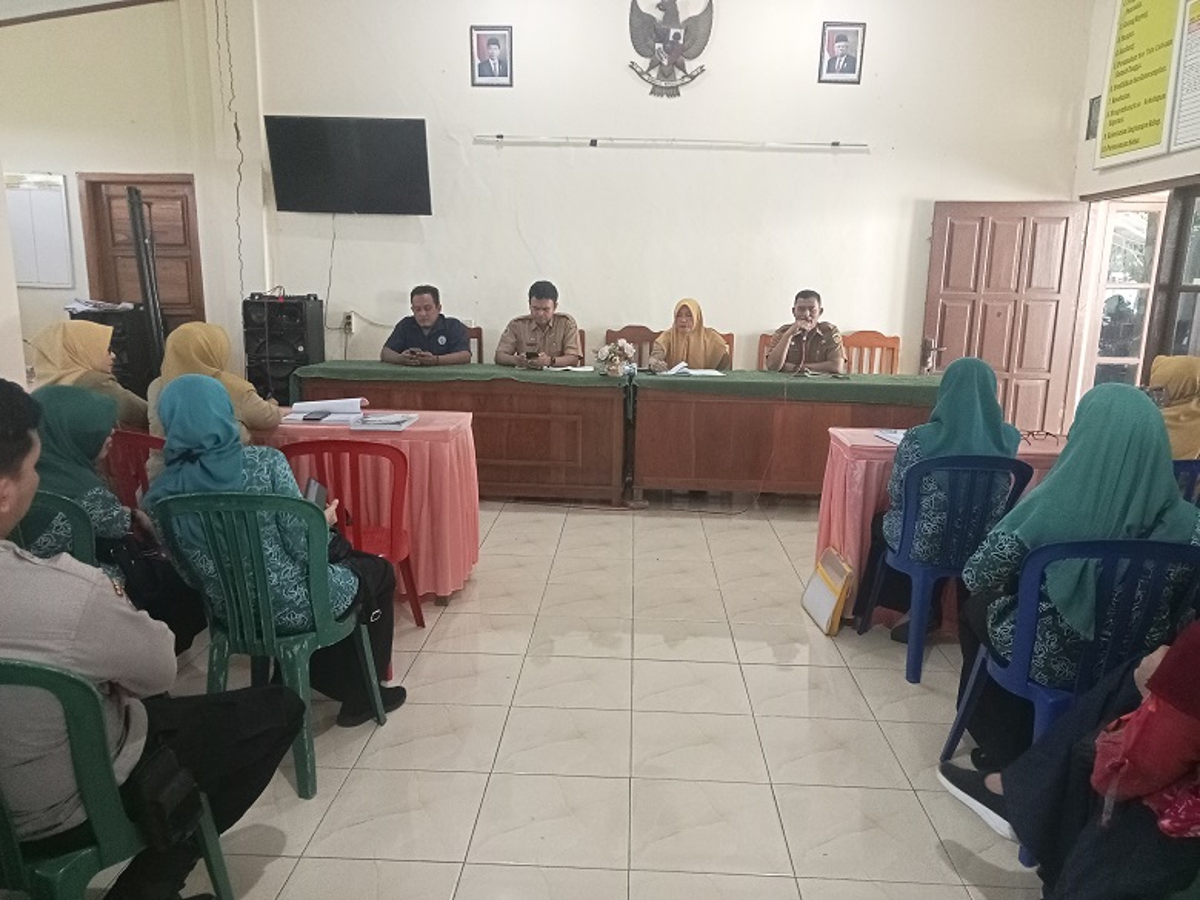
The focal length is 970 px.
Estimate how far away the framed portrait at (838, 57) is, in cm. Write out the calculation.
Edge pixels: (842, 22), (842, 84)
Actual span ≈ 43.1 cm
Apparent span = 84 − 22 = 62 px
Distance from the camera = focal length × actual span ÷ apparent span = 970 × 43.1 ÷ 62 = 674.3 cm
